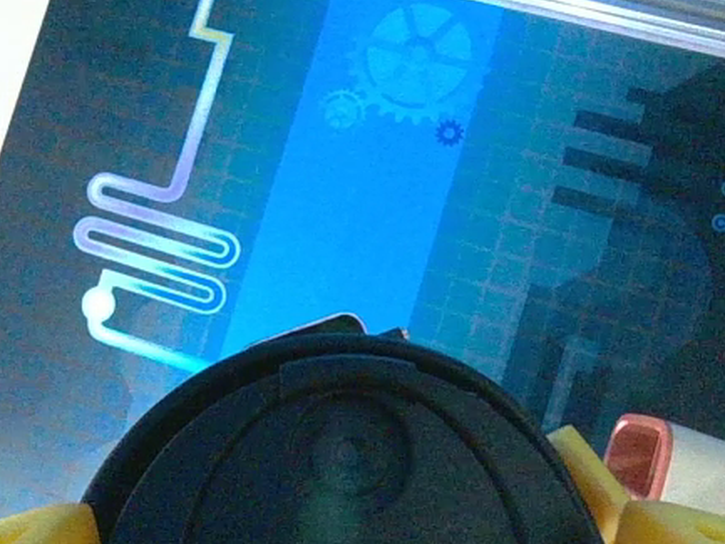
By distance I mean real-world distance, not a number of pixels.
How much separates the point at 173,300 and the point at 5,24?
1.278 meters

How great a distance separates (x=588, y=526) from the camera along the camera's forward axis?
9.6 cm

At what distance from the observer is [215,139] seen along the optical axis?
758mm

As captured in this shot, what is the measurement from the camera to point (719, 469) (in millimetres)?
440

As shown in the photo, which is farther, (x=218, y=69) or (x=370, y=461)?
(x=218, y=69)

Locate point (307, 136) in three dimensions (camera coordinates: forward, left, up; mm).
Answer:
(747, 63, 153)

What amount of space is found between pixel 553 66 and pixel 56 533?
73.7cm

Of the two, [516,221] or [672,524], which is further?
[516,221]

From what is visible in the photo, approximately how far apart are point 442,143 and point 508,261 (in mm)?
149

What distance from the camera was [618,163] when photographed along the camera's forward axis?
70.4cm

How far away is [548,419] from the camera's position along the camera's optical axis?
68.1cm

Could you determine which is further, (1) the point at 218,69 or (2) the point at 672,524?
(1) the point at 218,69

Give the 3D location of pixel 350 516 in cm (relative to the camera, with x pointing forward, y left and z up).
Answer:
(9.0, 0.2, -3.4)

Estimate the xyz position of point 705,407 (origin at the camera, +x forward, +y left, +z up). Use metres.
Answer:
(0.665, -0.348, -0.138)

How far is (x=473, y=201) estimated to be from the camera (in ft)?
2.355

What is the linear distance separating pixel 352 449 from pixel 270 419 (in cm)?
1.3

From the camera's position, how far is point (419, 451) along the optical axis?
9.6 cm

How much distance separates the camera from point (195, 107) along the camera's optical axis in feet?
2.508

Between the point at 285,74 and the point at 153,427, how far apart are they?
2.325 feet

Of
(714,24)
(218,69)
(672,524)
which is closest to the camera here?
(672,524)

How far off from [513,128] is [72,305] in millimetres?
540

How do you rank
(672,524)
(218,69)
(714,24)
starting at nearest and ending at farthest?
(672,524) < (714,24) < (218,69)

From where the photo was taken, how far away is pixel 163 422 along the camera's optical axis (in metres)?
0.098
